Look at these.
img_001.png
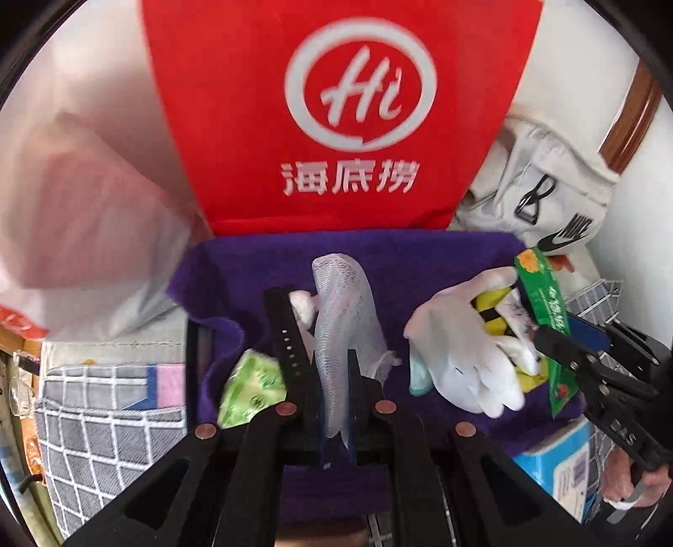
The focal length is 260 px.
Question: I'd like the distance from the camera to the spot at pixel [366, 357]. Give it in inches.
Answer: Approximately 6 inches

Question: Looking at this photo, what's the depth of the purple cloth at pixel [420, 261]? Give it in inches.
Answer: Approximately 9 inches

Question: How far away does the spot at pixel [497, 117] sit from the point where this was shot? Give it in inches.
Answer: Approximately 5 inches

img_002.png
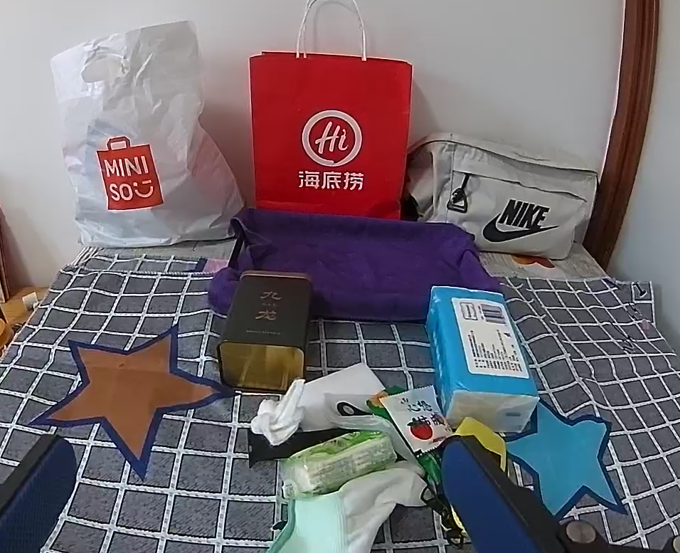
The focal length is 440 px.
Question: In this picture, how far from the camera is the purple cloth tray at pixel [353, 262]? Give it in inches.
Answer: Approximately 24 inches

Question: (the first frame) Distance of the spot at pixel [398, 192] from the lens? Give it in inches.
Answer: Approximately 7 inches

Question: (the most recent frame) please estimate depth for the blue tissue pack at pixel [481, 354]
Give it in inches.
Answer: Approximately 16 inches

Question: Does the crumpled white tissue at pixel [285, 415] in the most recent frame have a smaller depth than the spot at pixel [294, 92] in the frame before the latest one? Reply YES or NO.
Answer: NO

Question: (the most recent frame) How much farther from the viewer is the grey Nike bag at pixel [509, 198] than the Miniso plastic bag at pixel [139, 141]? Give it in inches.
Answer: Approximately 6 inches

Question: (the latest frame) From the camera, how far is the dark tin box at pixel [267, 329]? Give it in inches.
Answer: Approximately 15 inches

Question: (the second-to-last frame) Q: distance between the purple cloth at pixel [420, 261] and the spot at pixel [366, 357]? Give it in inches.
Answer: Approximately 5 inches

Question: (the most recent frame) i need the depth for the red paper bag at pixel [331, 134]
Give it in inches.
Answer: Approximately 24 inches

